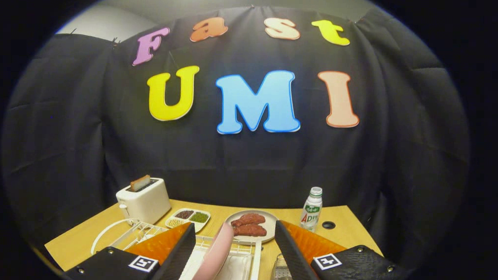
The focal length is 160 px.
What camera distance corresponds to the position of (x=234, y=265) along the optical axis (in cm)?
29.0

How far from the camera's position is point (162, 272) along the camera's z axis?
47mm

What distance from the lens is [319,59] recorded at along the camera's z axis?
2.072ft

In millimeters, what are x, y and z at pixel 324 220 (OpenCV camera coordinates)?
(305, 342, 505)

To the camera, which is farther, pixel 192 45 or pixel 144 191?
pixel 192 45

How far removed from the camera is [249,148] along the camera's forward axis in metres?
0.689

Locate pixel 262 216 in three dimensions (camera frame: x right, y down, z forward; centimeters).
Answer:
(5.4, 32.7, 53.8)

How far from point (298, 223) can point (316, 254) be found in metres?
0.524

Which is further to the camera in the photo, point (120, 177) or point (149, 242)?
point (120, 177)

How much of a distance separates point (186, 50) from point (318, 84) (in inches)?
27.86

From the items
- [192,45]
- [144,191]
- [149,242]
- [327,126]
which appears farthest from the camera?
[192,45]

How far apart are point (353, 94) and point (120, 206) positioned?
1085mm

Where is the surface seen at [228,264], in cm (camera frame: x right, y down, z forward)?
(-4.6, 36.3, 29.3)

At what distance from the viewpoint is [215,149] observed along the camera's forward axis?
0.708 metres

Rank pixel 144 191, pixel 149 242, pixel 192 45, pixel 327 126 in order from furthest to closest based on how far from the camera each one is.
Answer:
pixel 192 45 → pixel 327 126 → pixel 144 191 → pixel 149 242

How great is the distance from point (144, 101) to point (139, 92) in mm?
95

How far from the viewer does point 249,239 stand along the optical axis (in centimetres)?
41.5

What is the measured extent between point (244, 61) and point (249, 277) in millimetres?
906

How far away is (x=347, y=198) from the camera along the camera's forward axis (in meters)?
0.631

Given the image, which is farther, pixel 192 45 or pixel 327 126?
pixel 192 45

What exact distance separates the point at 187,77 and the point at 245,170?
1.944 ft

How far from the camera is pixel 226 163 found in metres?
0.702

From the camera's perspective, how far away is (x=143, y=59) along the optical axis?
2.430 ft
